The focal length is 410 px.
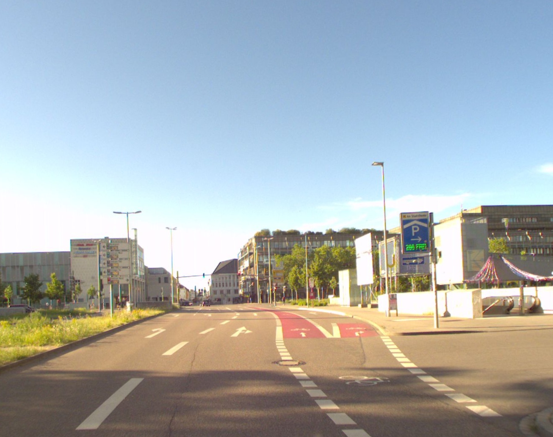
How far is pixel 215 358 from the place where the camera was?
9534 millimetres

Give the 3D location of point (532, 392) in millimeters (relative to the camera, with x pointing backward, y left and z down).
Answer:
(-6260, -3768, 2565)

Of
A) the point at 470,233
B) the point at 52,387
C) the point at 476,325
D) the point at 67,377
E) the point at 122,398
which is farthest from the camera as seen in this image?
the point at 470,233

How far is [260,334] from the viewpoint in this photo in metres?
15.3

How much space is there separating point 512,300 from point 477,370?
18.4m

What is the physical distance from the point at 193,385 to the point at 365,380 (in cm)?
306

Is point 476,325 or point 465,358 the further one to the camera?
point 476,325

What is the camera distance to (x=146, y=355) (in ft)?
32.1

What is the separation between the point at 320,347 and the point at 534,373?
16.9 ft

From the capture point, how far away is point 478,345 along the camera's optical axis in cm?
1127

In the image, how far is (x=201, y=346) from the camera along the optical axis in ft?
38.4

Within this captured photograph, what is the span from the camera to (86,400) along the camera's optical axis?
17.9ft

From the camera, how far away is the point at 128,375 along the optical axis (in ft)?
24.0

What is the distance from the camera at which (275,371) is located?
7953mm

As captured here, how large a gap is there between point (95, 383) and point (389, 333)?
10.5 m

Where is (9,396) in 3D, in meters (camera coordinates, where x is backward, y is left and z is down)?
(-5.62, 4.21, 2.69)

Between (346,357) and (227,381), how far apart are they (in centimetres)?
395

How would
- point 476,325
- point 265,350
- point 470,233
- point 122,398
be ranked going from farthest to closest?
1. point 470,233
2. point 476,325
3. point 265,350
4. point 122,398

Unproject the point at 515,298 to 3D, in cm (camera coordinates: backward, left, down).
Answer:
(-2356, -1276, 438)

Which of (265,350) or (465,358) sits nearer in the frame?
(465,358)

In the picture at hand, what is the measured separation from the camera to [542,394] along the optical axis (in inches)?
241

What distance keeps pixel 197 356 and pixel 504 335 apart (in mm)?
9605

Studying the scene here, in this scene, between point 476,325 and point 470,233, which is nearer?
point 476,325
